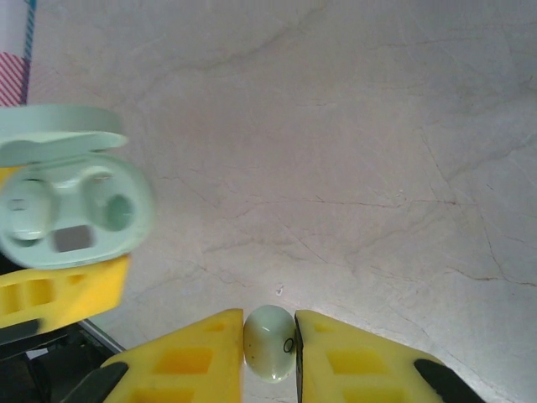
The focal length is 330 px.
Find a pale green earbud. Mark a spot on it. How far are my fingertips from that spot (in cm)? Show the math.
Where the fingertips would meet: pixel (269, 327), depth: about 9.3 cm
Pale green earbud: pixel (268, 348), depth: about 8.8 cm
Forward = object depth - fingertip depth = 8.8 - 9.3 = -0.5 cm
Right of the fingertips: about 0.0 cm
Down from the fingertips: about 0.4 cm
Straight-line distance = sqrt(forward^2 + right^2 + down^2) = sqrt((-0.5)^2 + 0.0^2 + 0.4^2) = 0.6 cm
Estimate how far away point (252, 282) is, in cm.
31.4
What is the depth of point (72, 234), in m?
0.119
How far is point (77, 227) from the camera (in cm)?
11.9
